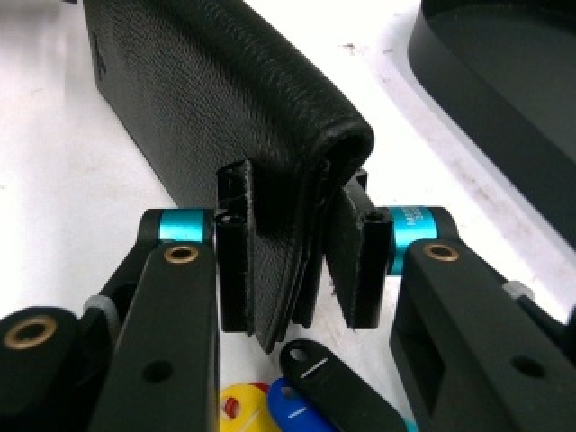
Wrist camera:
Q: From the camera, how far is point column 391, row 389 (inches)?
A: Maybe 5.3 in.
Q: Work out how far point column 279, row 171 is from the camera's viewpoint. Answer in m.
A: The camera is 0.093 m from point column 279, row 171.
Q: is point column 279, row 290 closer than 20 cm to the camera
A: Yes
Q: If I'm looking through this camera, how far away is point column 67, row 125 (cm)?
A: It's about 20.5 cm away.
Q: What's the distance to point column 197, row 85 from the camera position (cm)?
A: Estimated at 11.9 cm.
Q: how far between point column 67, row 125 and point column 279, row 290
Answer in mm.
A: They're about 169 mm apart.
